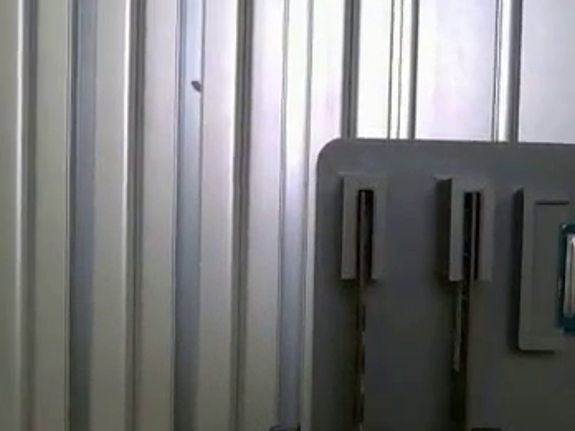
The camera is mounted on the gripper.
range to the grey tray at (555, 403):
23.4 centimeters
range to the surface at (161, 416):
25.0 centimeters
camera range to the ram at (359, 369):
23.4 centimeters
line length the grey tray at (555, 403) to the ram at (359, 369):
7.6 centimeters
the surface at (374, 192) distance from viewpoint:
21.6 centimeters
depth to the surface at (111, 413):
25.1 centimeters
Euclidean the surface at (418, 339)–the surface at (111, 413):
12.0 centimeters
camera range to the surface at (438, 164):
23.6 centimeters
